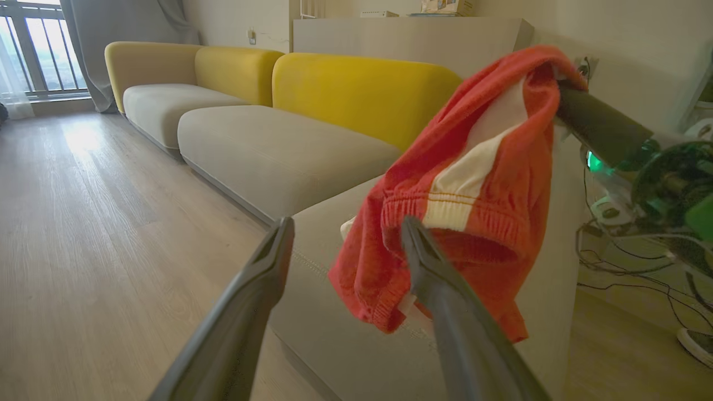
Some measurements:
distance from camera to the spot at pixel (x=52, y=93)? 99.2 in.
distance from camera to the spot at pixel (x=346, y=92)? 52.0 in.
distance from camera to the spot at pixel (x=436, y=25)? 48.5 in.
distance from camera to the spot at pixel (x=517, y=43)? 42.1 in.
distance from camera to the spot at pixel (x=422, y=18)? 50.0 in.
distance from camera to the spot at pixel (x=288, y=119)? 53.5 in.
